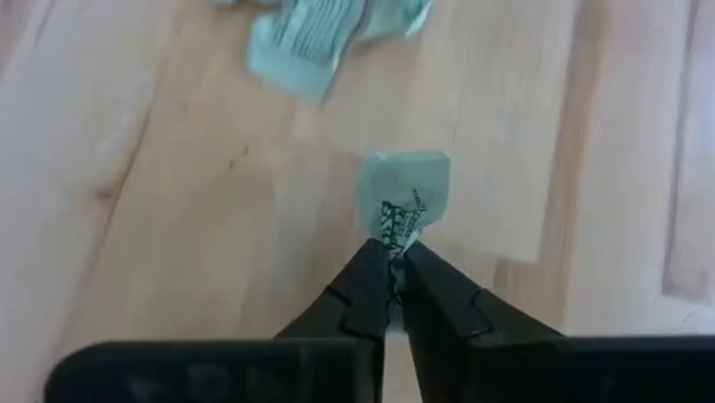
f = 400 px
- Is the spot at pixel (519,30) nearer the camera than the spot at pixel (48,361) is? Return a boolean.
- false
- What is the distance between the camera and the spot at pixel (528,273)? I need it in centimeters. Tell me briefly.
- Close to 12.6 centimeters.
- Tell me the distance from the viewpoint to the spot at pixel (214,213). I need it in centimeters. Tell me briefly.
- Close to 12.1 centimeters.
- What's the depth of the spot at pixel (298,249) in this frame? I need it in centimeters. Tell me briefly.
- About 12.2 centimeters from the camera.
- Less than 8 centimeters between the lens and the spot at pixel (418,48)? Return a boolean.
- false
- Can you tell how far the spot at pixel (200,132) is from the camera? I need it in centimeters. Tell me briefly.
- 12.5 centimeters or so.
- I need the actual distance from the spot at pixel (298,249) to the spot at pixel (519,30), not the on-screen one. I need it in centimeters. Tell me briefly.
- Estimated: 10.8 centimeters.
